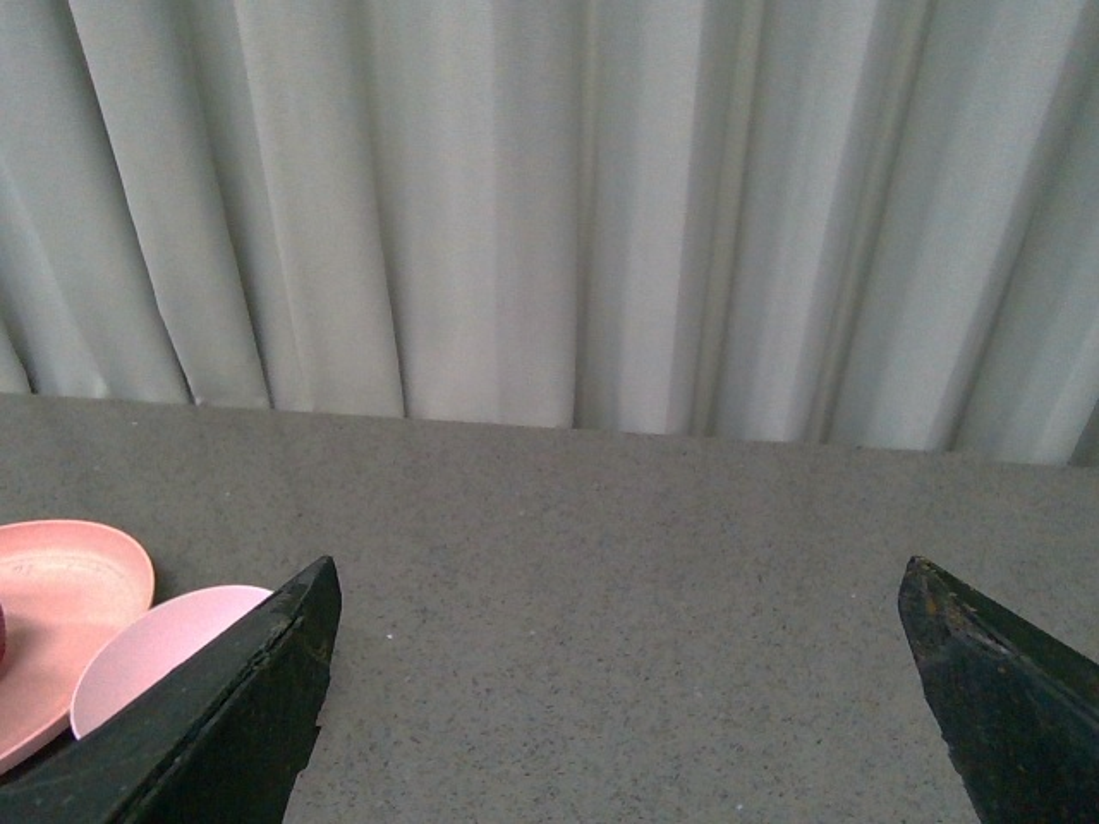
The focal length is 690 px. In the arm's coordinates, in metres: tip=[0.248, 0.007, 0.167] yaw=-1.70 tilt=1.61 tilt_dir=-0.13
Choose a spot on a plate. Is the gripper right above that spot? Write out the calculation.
Plate: pixel (174, 630)
Where the gripper would land: below the image
Error right in the image ~ -0.244 m
Error up in the image ~ 0.228 m
Image right, in the arm's axes = (cos(yaw), sin(yaw)) = (cos(-1.70), sin(-1.70)) = (-0.129, -0.992)
Image up, in the arm's axes = (-sin(yaw), cos(yaw)) = (0.992, -0.129)
Move = error right * image right + error up * image up = -0.244 * (-0.129, -0.992) + 0.228 * (0.992, -0.129) = (0.258, 0.213) m
Goal = tip + move = (0.248, 0.007) + (0.258, 0.213) = (0.506, 0.220) m
Length of the move = sqrt(0.258**2 + 0.213**2) = 0.335 m
Lined up (within 0.02 m)? 0.335 >= 0.02, so no
